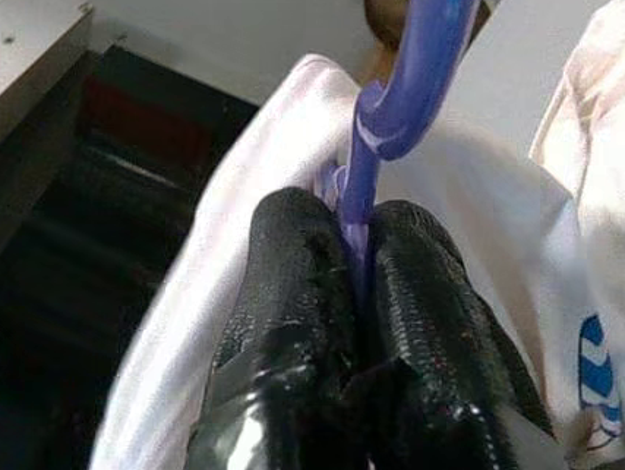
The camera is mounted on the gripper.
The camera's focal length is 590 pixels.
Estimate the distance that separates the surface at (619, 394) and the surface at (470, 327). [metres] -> 0.177
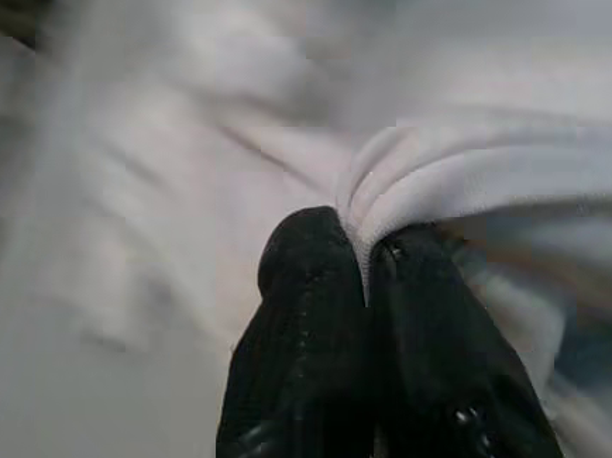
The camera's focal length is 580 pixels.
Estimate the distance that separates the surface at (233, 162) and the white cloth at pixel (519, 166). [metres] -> 0.212
